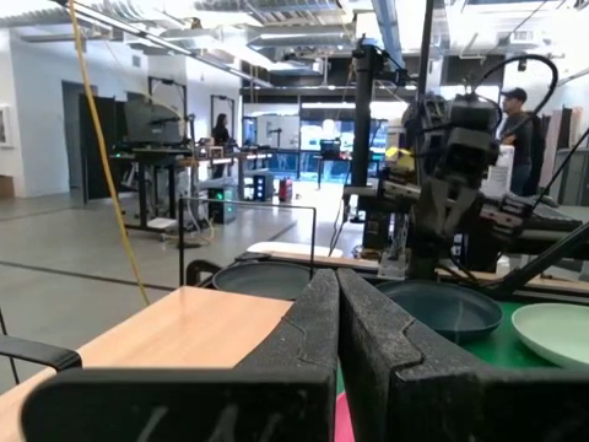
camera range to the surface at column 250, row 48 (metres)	5.22
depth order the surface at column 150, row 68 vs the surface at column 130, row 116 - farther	surface at column 150, row 68
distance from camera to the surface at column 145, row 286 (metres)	2.98
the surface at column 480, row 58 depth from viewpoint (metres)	4.92
